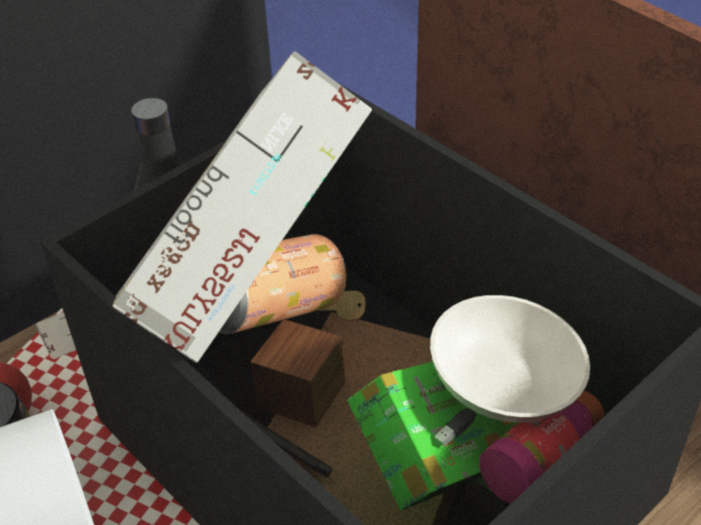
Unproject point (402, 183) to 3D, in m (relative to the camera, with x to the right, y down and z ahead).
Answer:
(0.046, -0.070, 0.879)

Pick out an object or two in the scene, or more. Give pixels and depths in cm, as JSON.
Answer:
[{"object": "key", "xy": [349, 306], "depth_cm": 90.3}, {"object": "bowl", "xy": [509, 358], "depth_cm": 74.5}, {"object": "bottle", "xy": [536, 447], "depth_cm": 68.4}, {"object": "box", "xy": [242, 207], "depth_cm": 63.1}]

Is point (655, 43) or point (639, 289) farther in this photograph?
point (655, 43)

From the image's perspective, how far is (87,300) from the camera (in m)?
0.734

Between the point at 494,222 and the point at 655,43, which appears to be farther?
the point at 655,43

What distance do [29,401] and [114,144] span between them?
1.531 ft

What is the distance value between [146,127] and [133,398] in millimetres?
232

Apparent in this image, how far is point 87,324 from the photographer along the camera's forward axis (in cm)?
76.9

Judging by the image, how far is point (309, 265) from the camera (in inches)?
32.73

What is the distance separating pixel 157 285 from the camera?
619 millimetres

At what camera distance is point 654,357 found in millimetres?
747

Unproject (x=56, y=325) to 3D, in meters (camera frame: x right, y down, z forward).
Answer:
(-0.290, 0.063, 0.986)

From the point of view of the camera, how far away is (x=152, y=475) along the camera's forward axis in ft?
2.812

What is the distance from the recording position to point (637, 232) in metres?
1.034

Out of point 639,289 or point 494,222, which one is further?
point 494,222

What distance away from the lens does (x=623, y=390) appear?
2.604 feet

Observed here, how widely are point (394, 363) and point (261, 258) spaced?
267 mm

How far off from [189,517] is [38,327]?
276 millimetres
